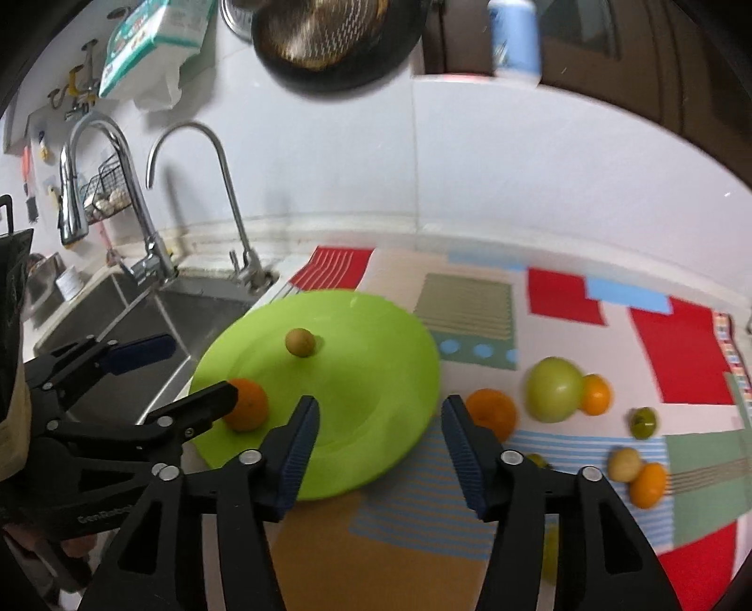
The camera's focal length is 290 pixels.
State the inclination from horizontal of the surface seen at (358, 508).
0°.
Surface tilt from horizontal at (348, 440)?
23°.
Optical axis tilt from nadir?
53°.
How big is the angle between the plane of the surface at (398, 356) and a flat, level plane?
18°.
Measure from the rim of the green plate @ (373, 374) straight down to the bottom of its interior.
1.7 cm.
